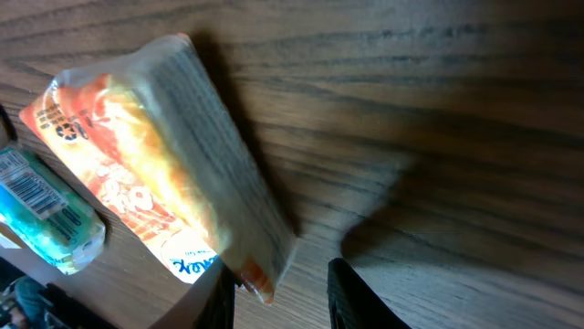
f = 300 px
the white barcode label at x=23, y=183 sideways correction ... Left: 15.4 centimeters
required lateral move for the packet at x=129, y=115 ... Left
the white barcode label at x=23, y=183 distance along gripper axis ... 7.7 centimeters
